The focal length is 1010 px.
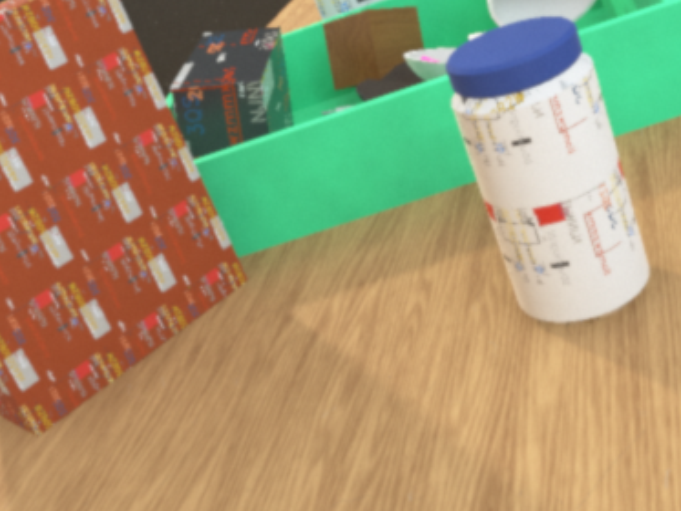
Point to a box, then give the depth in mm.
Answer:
(232, 90), 723 mm

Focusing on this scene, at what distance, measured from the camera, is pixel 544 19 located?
1.523 feet

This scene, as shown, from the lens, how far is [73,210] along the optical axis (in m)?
0.587

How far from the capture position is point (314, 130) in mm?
667

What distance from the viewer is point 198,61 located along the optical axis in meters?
0.784

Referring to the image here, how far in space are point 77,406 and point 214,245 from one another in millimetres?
129

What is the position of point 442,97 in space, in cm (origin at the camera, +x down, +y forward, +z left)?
(-10.4, 65.4, -6.7)

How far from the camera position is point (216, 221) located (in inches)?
25.59

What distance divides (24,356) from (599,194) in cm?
33.1

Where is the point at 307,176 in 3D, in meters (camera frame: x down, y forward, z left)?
(-0.054, 0.683, 0.022)

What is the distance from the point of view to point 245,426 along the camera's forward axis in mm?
520

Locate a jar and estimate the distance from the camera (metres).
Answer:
(548, 170), 0.446 metres

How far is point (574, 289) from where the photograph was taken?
0.473 metres

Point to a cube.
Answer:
(371, 44)

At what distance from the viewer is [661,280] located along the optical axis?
0.496 metres

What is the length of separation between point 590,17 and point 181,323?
1.603ft
